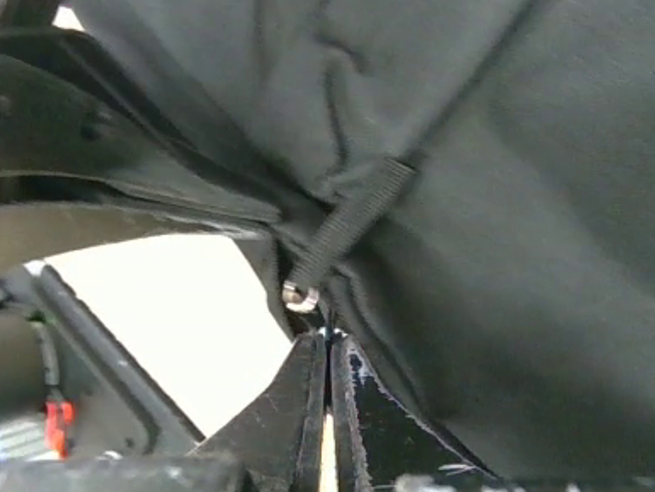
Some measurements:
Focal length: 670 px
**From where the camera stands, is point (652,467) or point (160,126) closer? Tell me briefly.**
I'd say point (652,467).

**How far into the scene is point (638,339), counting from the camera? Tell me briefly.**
I'd say 16.8 cm.

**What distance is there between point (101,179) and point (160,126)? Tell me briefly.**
About 5.0 cm, straight-line.

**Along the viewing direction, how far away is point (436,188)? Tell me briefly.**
Close to 20.0 cm.

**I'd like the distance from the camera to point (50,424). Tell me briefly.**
Maybe 38.5 cm.

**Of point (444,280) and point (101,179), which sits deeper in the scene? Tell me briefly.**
Point (444,280) is deeper.

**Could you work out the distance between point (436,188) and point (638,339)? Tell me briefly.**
The distance is about 7.0 cm.

